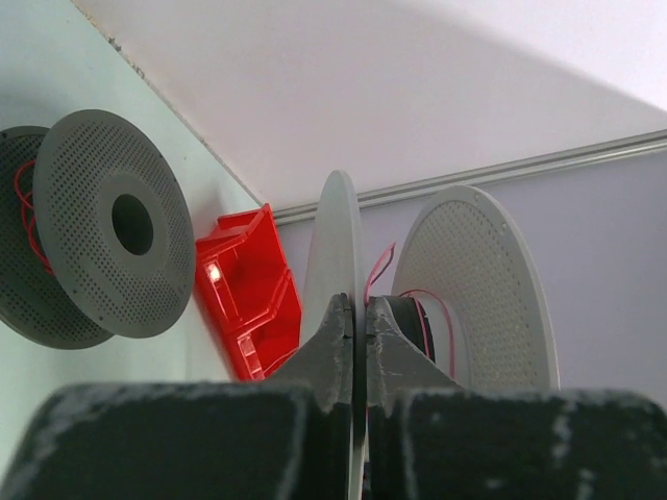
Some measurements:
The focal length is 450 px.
Prompt: What's the extra depth of the spot at (659, 264) beyond the spot at (479, 292)?
Response: 63.5 cm

Prompt: Identify whichever of the spot at (473, 171) and the spot at (25, 231) lies farther from the camera.
Response: The spot at (473, 171)

Prompt: How far is the spot at (22, 74) from where the picture was taken?
Response: 40.5 cm

Prompt: What distance separates the spot at (360, 86) from the camera?
Response: 68.3 cm

Prompt: Please give distance of the spot at (22, 74) from the spot at (479, 292).
Response: 43.1 cm

Prompt: Between the spot at (579, 216) and the spot at (360, 86), how far is it?
Response: 53.9 cm

